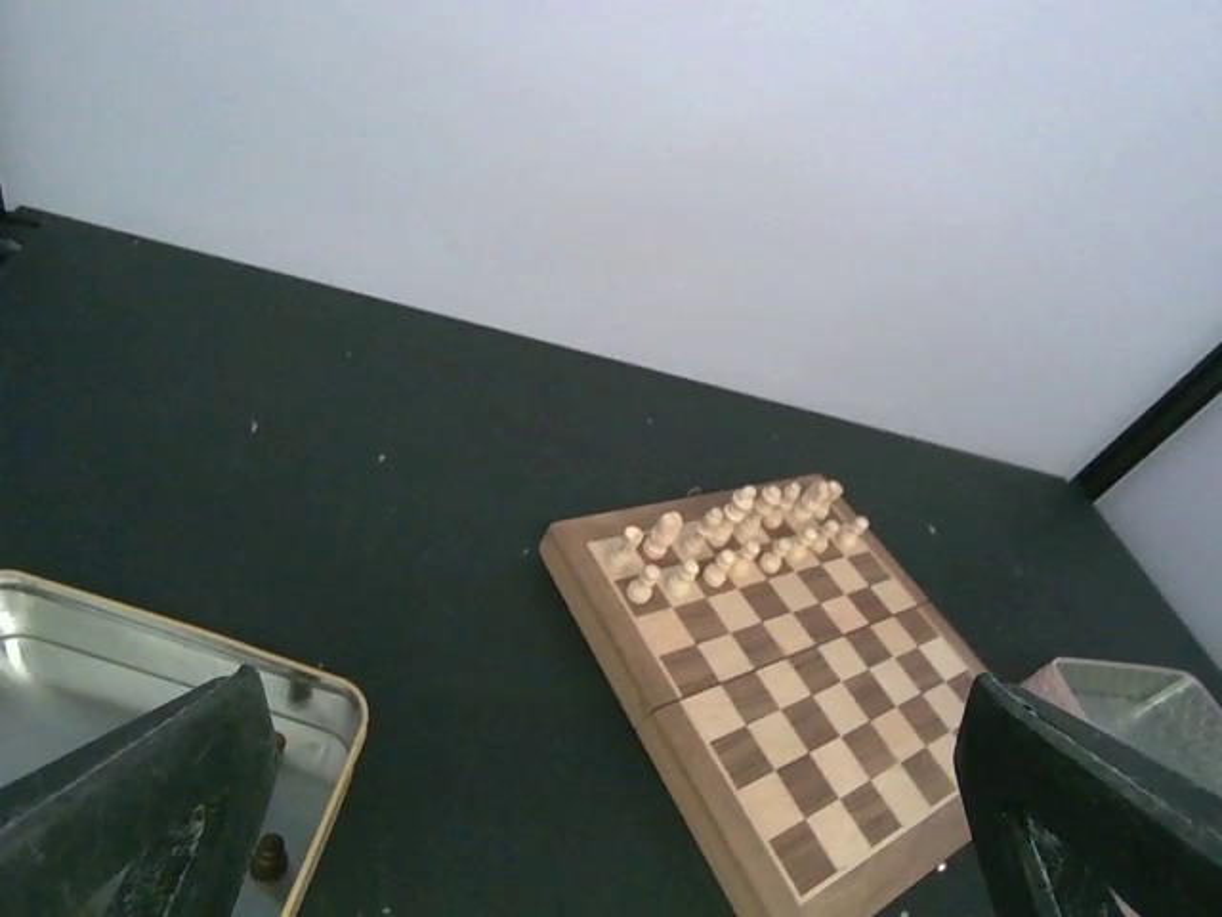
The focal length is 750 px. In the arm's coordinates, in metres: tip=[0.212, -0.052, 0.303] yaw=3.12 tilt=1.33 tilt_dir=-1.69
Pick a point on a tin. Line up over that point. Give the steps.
Tin: at (115, 648)
Going straight down, the gripper lands: below the picture
Gap right in the picture ≈ -0.146 m
Gap up in the picture ≈ 0.153 m
Picture right, in the arm's axes = (cos(yaw), sin(yaw)) = (cos(3.12), sin(3.12)) = (-1.000, 0.022)
Picture up, in the arm's axes = (-sin(yaw), cos(yaw)) = (-0.022, -1.000)
Move = gap right * picture right + gap up * picture up = -0.146 * (-1.000, 0.022) + 0.153 * (-0.022, -1.000) = (0.143, -0.156) m
Target = tip + move = (0.212, -0.052) + (0.143, -0.156) = (0.355, -0.208) m
Length of the move = sqrt(0.143^2 + (-0.156)^2) = 0.212 m
Lined up before moving (within 0.02 m)? 0.212 >= 0.02, so no
